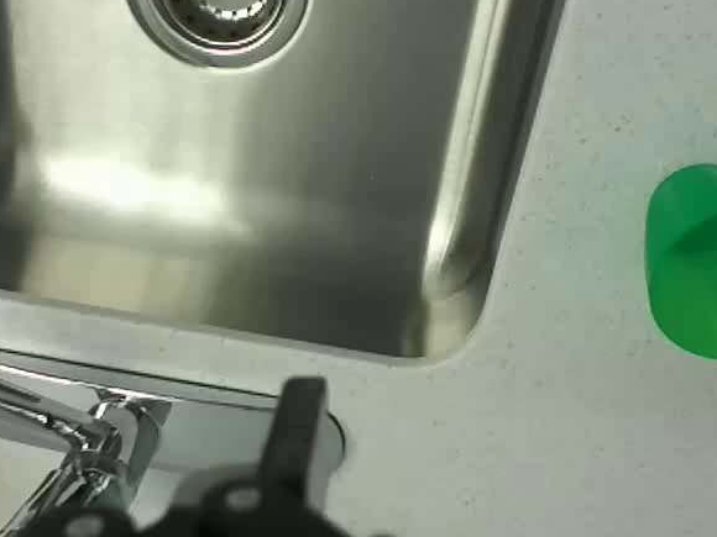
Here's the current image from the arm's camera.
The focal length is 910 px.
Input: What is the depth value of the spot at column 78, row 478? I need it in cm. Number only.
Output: 47.1
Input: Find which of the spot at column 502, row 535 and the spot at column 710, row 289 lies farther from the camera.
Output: spot at column 502, row 535
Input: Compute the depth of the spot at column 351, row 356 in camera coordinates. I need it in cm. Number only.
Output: 52.1
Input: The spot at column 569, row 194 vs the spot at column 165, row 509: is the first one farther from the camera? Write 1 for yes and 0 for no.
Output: 0
